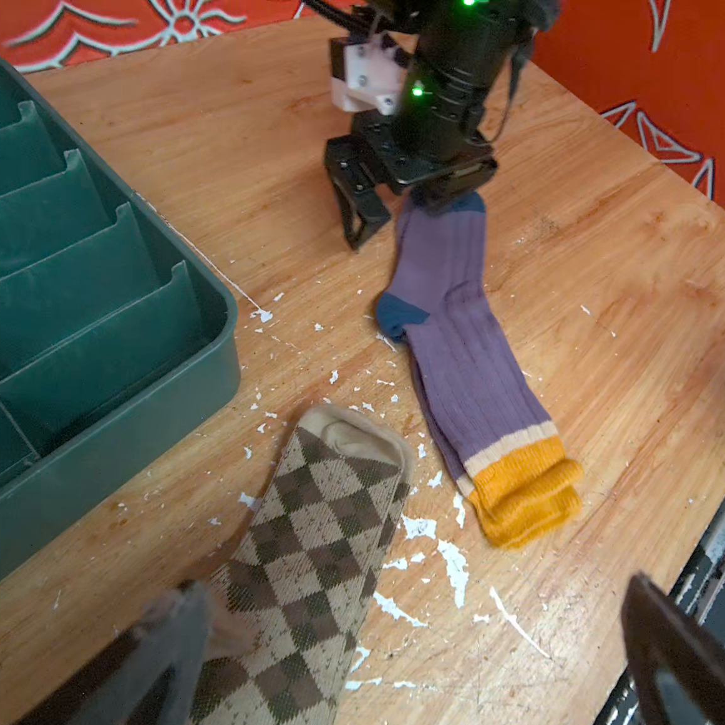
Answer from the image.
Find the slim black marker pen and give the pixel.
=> no slim black marker pen visible
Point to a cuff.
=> 528,491
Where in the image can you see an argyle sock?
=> 321,549
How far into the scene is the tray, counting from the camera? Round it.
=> 24 centimetres
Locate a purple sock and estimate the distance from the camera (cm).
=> 462,350, 35 centimetres
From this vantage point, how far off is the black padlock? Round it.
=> black padlock not visible
